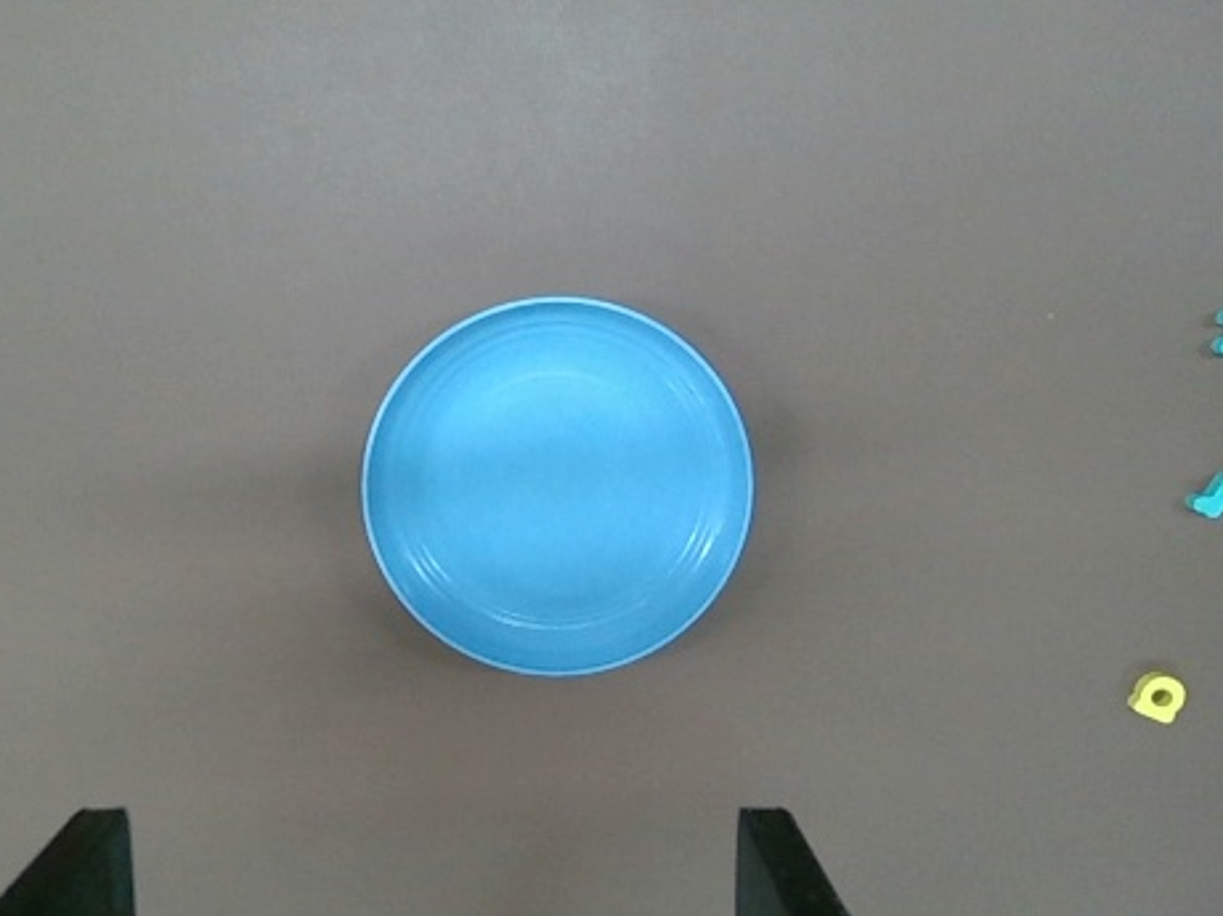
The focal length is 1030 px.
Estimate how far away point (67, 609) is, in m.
0.560
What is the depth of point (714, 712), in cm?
56.9
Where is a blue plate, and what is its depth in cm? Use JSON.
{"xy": [555, 458], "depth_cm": 53.4}
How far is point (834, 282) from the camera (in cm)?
52.0
